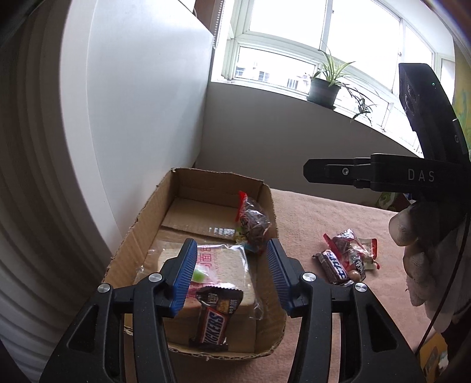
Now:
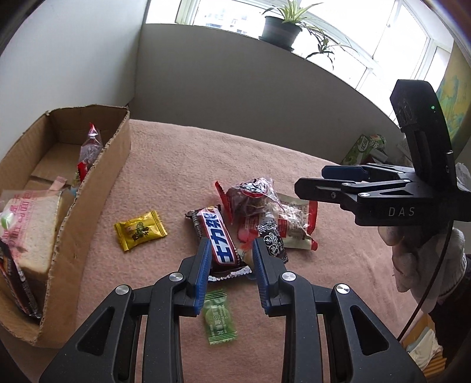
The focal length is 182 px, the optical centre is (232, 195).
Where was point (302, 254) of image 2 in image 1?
[371, 272]
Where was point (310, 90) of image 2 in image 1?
[350, 142]
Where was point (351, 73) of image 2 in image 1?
[376, 112]
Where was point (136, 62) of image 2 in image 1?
[204, 119]
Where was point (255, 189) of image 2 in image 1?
[349, 236]
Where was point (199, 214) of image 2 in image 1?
[324, 254]
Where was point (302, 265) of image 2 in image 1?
[372, 279]
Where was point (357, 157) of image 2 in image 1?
[391, 195]
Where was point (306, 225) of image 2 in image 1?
[372, 255]
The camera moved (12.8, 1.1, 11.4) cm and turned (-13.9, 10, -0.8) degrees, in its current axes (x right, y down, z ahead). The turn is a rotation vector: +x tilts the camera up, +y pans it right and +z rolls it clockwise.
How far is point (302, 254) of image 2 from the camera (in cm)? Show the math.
Same point in image 1: (371, 272)
Lens distortion: too large to triangulate
Depth by eye ≈ 19.3 cm
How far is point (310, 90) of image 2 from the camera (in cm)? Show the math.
Same point in image 1: (350, 142)
Lens distortion: too large to triangulate
Depth by eye ≈ 60.2 cm
